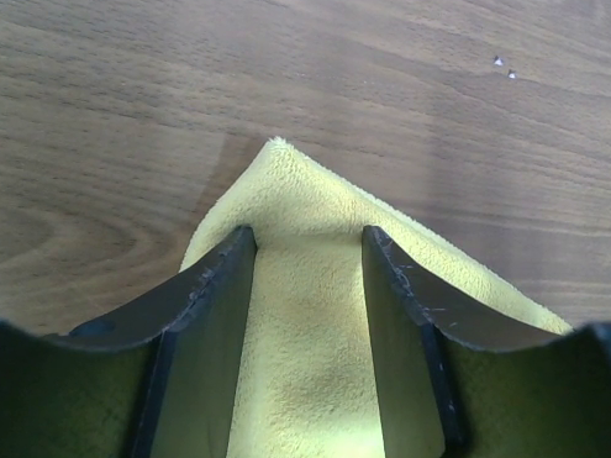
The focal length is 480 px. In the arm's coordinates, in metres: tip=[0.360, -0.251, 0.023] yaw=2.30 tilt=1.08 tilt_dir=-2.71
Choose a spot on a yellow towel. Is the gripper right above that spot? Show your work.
Yellow towel: at (306, 412)
Spot straight below the gripper: (292, 235)
Offset right in the image ≈ 0.006 m
Offset up in the image ≈ -0.056 m
Image right, in the arm's axes = (cos(yaw), sin(yaw)) = (cos(2.30), sin(2.30)) = (-0.666, 0.746)
Image up, in the arm's axes = (-sin(yaw), cos(yaw)) = (-0.746, -0.666)
Move = offset right · image right + offset up · image up = 0.006 · (-0.666, 0.746) + (-0.056) · (-0.746, -0.666) = (0.038, 0.042) m
Goal = tip + move = (0.360, -0.251) + (0.038, 0.042) = (0.398, -0.209) m
Distance to move = √(0.038² + 0.042²) = 0.057 m
Lined up (within 0.02 m)? 0.057 ≥ 0.02, so no
